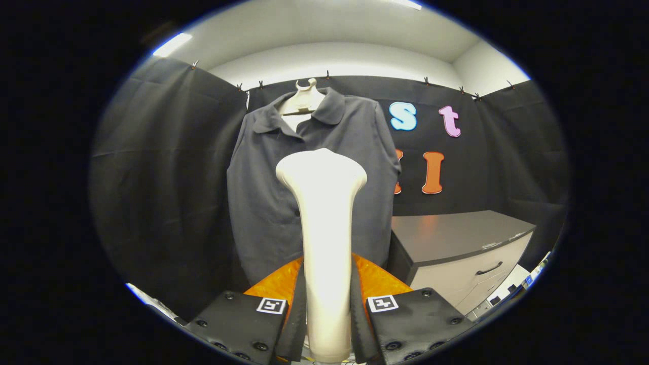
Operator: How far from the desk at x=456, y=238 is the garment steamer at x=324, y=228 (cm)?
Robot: about 41.2 cm
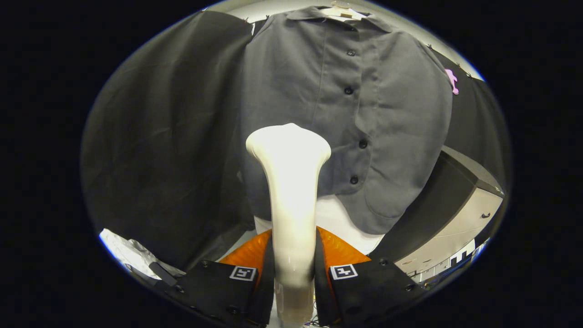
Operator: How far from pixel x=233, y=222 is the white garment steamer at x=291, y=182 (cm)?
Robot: about 114.1 cm
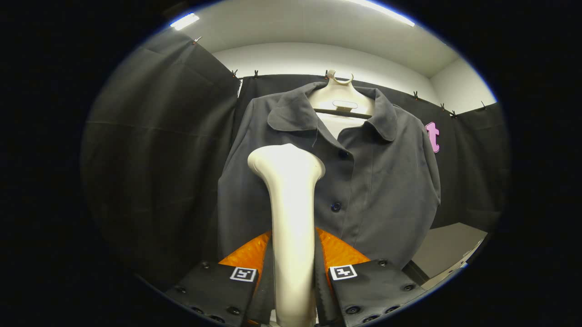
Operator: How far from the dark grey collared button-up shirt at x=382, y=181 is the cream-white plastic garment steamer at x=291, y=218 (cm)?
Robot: about 19.3 cm
